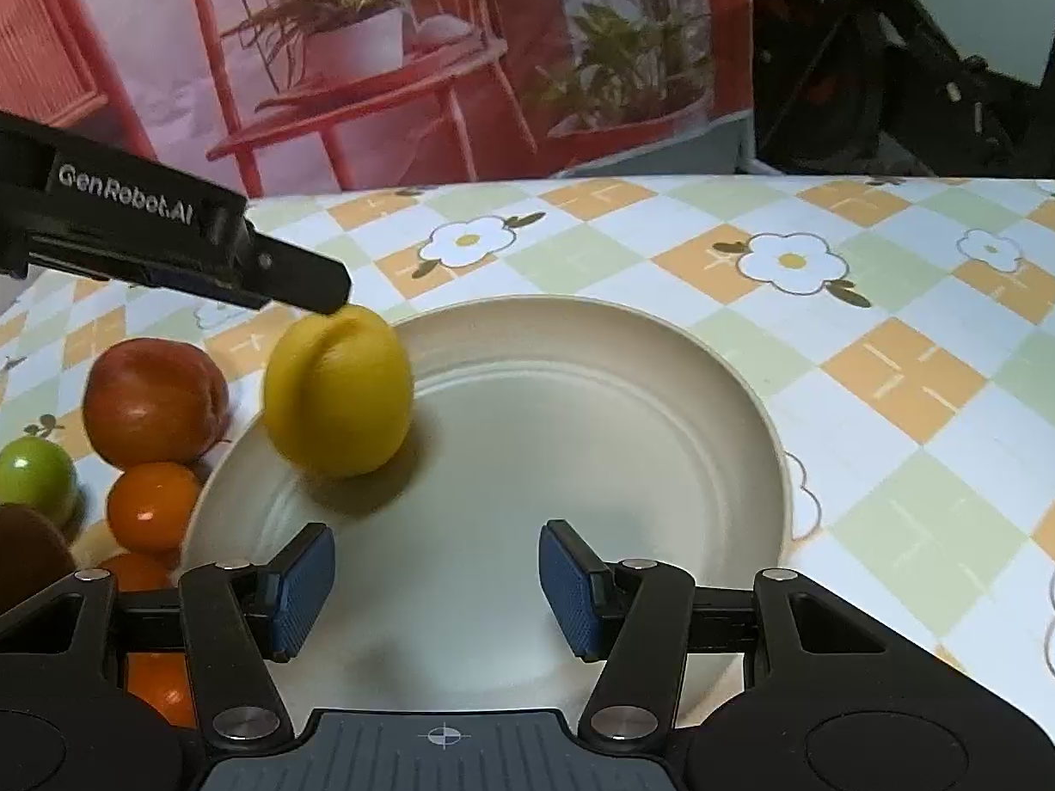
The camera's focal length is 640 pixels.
For a 10 cm opening, is the lemon narrow enough? Yes or no?
=> yes
How far away from the viewer does the dark red apple at (x=153, y=394) sit in cm? Answer in a sentence.
=> The camera is separated from the dark red apple at (x=153, y=394) by 24.7 cm.
